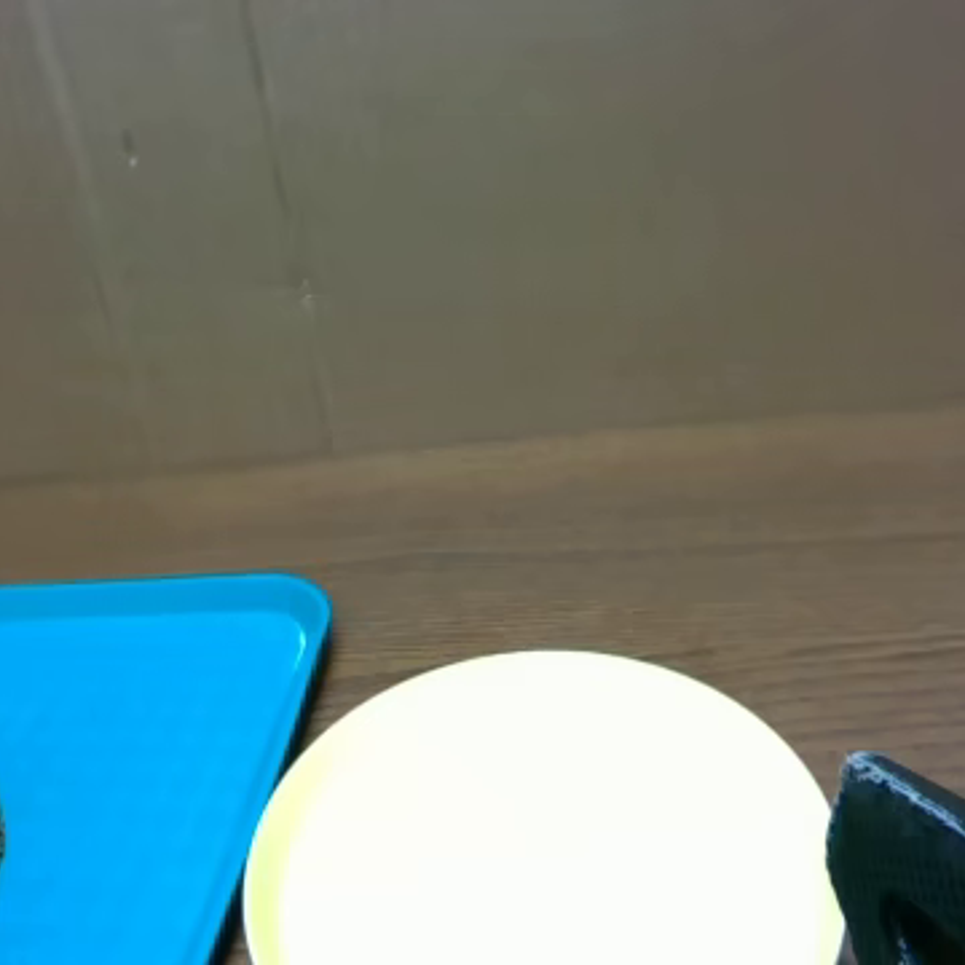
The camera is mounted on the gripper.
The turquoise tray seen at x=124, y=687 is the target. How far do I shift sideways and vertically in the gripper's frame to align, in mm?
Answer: 143 left and 199 down
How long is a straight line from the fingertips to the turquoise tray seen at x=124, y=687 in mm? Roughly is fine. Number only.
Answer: 367
